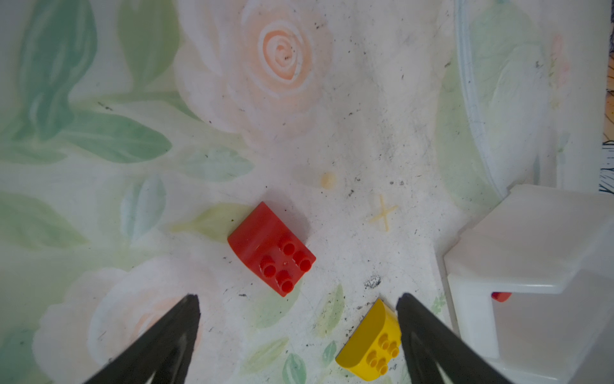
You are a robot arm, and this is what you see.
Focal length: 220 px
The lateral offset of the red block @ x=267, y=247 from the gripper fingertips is 0.018 m to the left.
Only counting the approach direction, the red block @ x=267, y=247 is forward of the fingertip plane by 0.039 m.
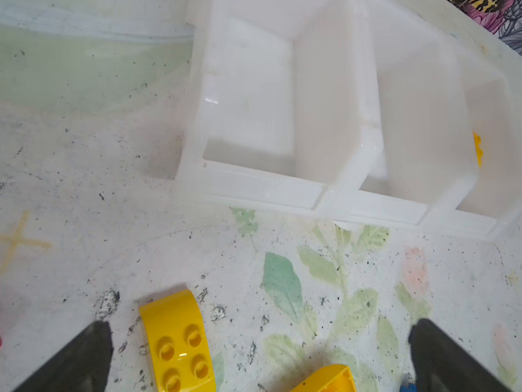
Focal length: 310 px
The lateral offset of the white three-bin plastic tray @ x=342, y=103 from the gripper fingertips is 0.062 m to the right.
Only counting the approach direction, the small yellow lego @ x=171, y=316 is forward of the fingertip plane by 0.063 m.
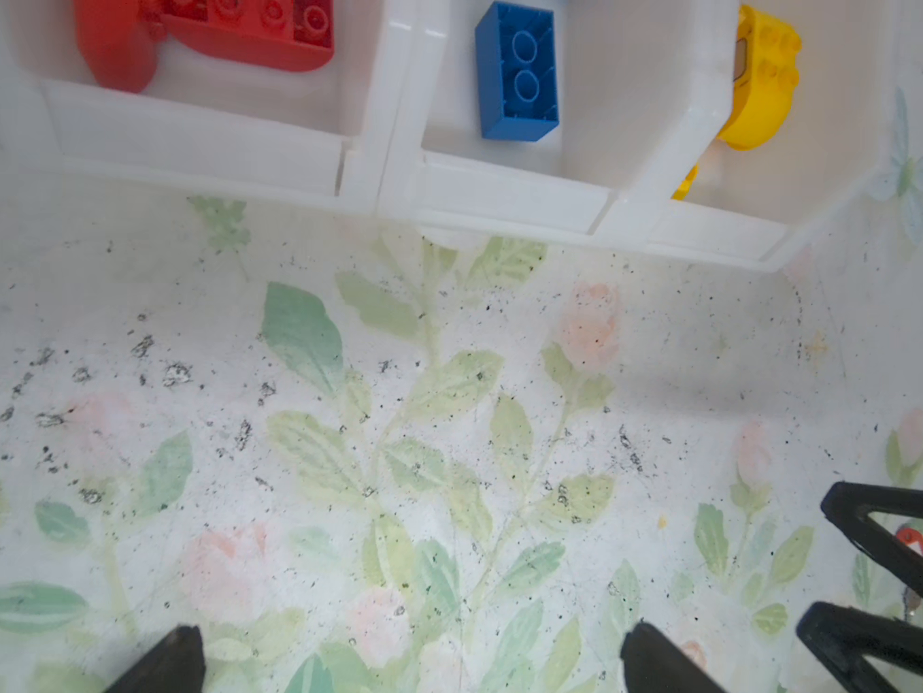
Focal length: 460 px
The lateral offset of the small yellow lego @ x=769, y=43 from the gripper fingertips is 0.188 m to the right.
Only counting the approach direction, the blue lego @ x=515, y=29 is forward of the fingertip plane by 0.202 m.
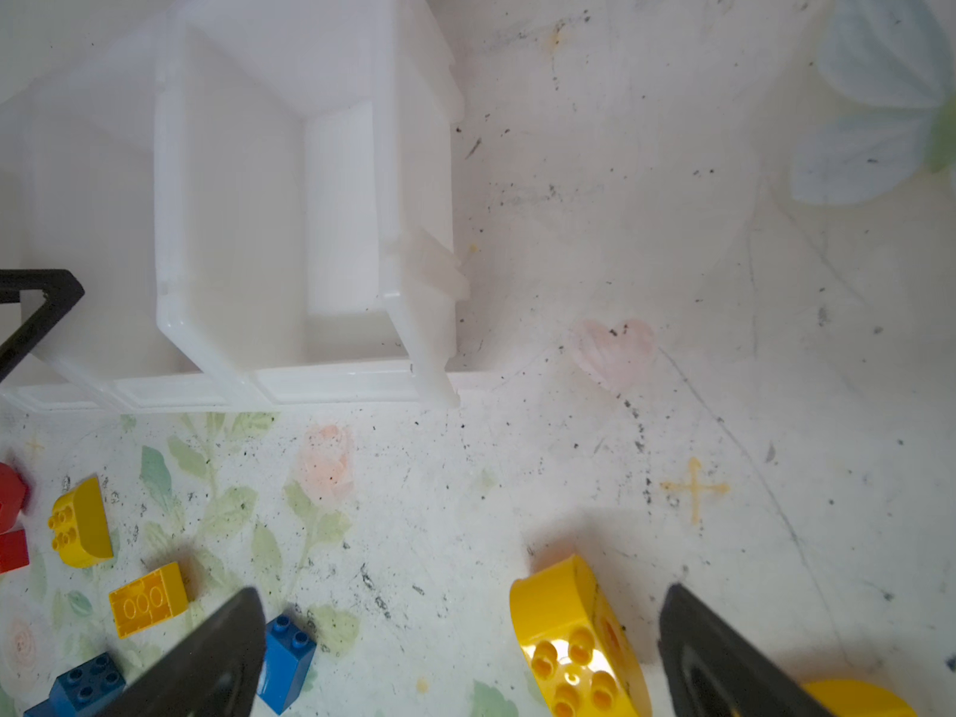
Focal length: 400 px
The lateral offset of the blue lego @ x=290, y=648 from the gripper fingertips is 0.100 m to the left.
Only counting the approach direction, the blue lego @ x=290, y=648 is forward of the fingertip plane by 0.086 m.
